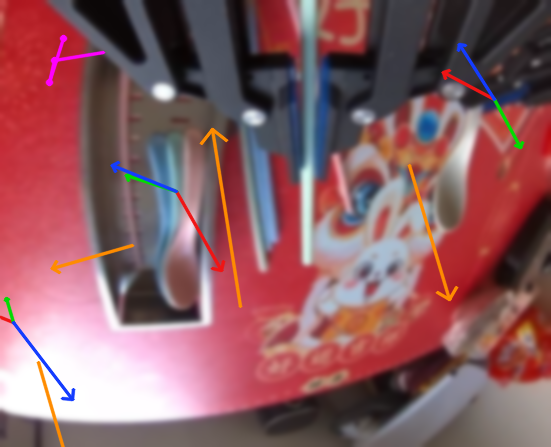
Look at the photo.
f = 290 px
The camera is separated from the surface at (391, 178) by 28.2 cm.
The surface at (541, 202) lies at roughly 43.1 cm from the camera.
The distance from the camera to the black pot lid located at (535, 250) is 42.7 cm.
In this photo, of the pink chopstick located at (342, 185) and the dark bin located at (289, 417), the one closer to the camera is the pink chopstick.
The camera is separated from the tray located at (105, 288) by 19.8 cm.
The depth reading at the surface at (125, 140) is 18.7 cm.
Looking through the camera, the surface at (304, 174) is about 12.0 cm away.
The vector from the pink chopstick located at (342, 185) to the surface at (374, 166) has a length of 4.1 cm.
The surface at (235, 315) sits 31.3 cm from the camera.
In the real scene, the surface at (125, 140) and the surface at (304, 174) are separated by 14.8 cm, point to point.
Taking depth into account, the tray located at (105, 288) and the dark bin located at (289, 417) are 95.3 cm apart.
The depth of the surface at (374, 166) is 26.7 cm.
